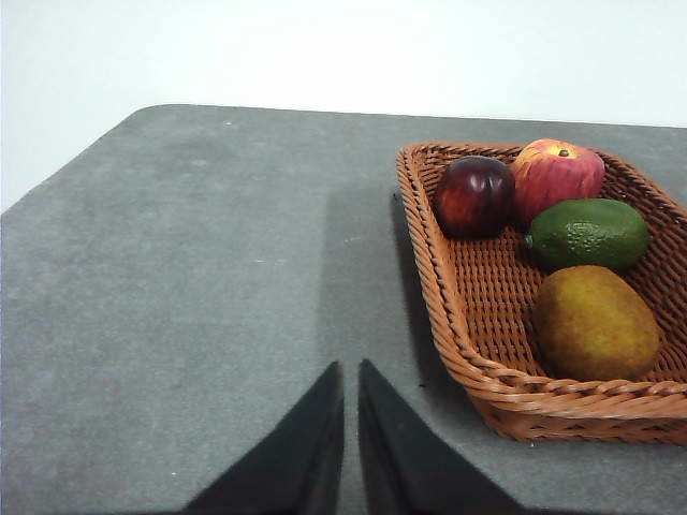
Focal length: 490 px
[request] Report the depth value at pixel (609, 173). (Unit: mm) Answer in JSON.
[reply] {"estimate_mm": 415}
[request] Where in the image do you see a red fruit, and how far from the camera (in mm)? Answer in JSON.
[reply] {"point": [557, 175], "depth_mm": 365}
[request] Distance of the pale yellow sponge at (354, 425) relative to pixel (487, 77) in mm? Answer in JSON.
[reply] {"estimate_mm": null}
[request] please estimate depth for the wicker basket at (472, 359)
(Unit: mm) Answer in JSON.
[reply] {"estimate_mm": 206}
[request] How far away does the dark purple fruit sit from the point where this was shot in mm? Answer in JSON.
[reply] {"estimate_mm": 365}
